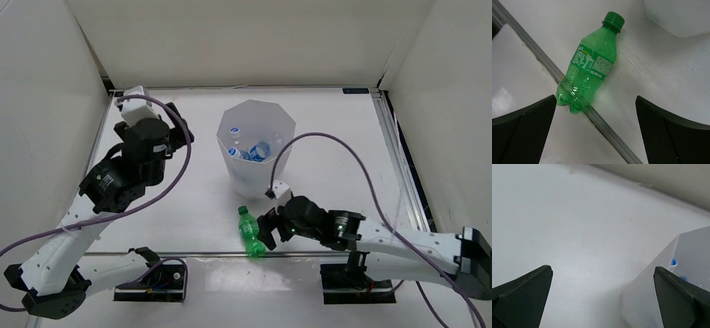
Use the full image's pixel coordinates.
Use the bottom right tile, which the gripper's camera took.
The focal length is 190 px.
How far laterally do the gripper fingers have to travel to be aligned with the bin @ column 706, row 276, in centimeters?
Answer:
22.1 cm to the right
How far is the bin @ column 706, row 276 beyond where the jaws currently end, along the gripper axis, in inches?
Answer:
5.2 in
